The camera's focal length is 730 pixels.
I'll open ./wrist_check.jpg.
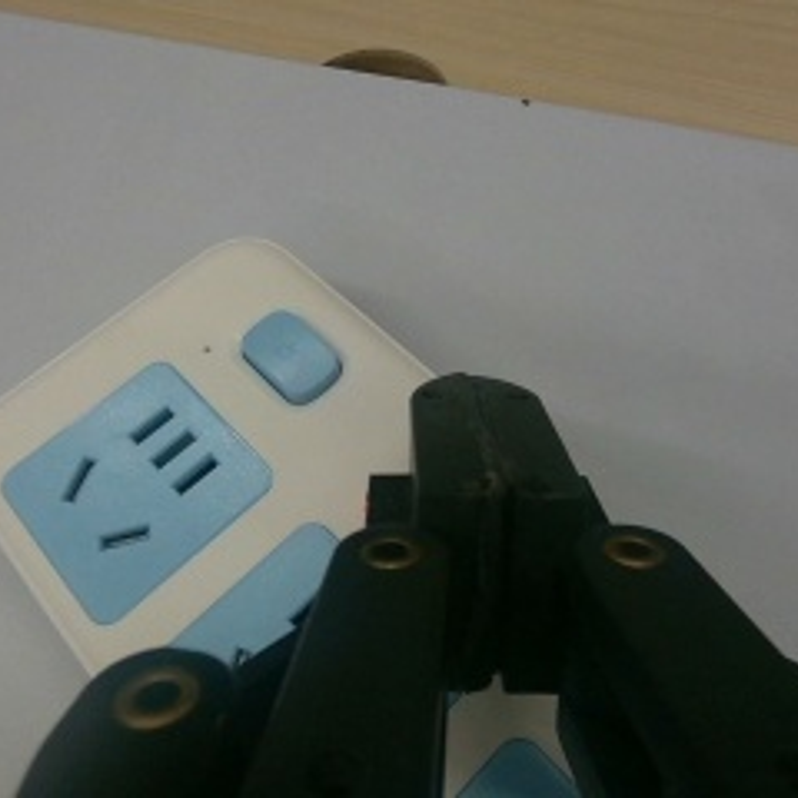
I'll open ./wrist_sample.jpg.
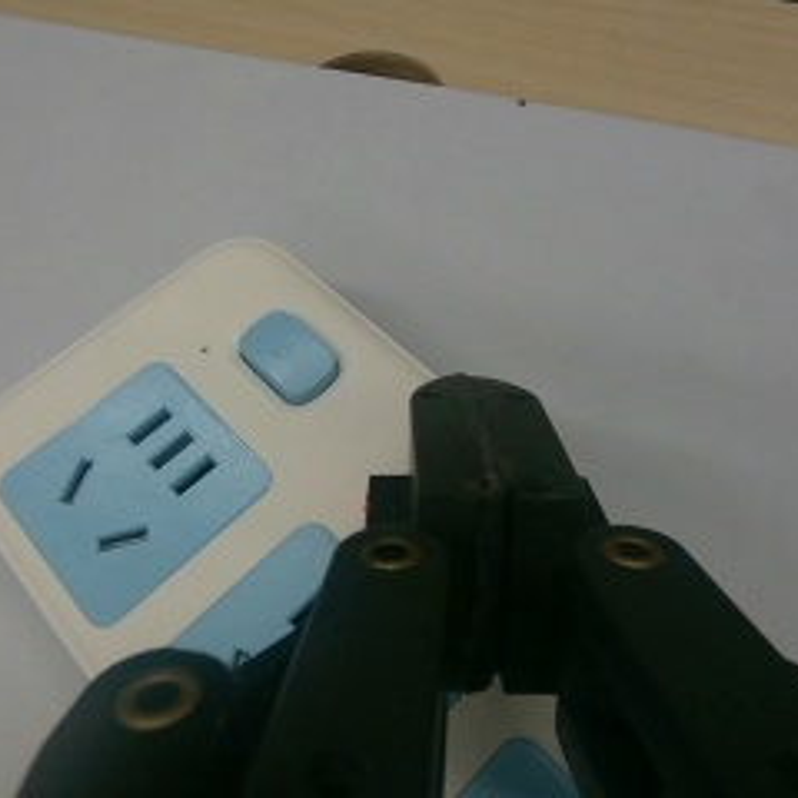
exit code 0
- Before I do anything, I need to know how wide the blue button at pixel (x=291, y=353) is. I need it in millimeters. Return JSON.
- {"answer_mm": 12}
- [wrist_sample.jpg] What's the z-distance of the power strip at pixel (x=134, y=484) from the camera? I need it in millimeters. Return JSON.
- {"answer_mm": 117}
